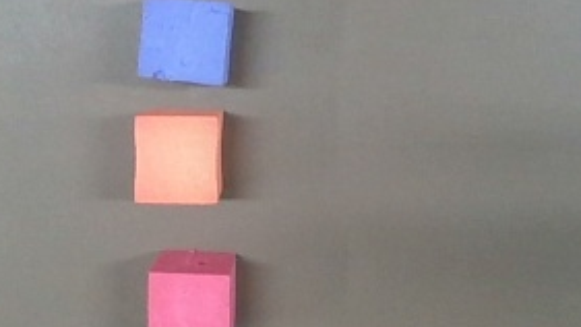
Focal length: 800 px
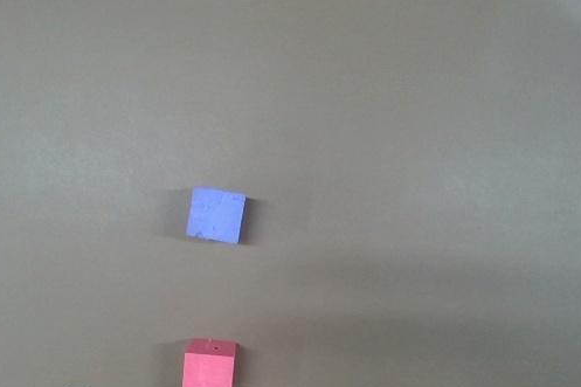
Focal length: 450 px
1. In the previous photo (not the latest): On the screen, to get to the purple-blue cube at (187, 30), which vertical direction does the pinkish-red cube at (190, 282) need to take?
Up
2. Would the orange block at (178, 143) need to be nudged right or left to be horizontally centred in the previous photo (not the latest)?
Right
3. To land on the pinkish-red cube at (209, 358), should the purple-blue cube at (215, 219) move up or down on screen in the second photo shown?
Down
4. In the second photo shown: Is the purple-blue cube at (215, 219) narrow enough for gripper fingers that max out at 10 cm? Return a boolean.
True
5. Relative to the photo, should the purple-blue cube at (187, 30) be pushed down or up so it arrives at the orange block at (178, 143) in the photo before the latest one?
Down
